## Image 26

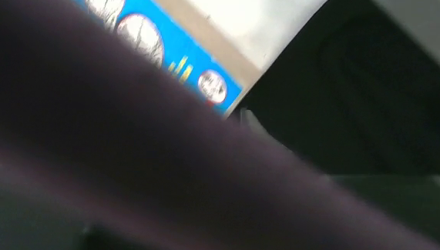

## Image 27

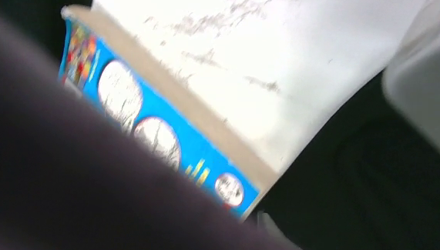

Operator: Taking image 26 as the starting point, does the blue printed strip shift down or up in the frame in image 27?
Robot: down
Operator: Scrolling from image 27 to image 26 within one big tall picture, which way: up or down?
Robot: down
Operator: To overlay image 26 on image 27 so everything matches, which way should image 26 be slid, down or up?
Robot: down
